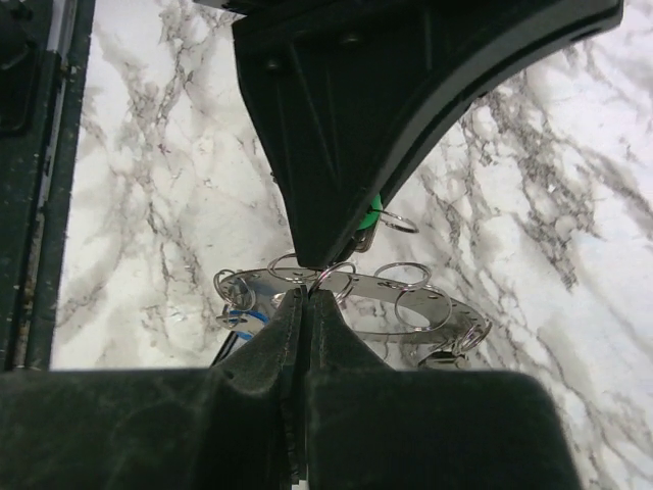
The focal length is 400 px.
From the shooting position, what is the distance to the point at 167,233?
31.6cm

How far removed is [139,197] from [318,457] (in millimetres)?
344

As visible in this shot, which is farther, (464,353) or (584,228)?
(584,228)

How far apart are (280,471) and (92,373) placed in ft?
0.145

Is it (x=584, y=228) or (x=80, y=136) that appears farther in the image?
(x=80, y=136)

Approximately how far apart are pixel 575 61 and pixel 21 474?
1.653 feet

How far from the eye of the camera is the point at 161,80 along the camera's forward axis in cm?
38.6

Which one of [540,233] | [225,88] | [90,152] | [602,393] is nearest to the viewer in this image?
[602,393]

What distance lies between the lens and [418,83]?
0.099 m

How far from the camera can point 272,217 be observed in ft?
1.055

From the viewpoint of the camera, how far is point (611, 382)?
0.881ft

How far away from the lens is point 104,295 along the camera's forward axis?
0.294 m

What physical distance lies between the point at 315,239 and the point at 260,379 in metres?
0.080

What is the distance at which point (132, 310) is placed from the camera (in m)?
0.289

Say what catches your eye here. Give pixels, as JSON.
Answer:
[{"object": "small split ring", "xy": [337, 274]}]

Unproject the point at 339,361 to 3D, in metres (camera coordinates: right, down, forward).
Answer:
(0.002, 0.023, 0.081)

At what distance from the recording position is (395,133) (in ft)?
0.359

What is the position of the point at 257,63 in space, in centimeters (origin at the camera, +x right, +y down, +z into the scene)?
(-2.2, -5.6, 12.2)
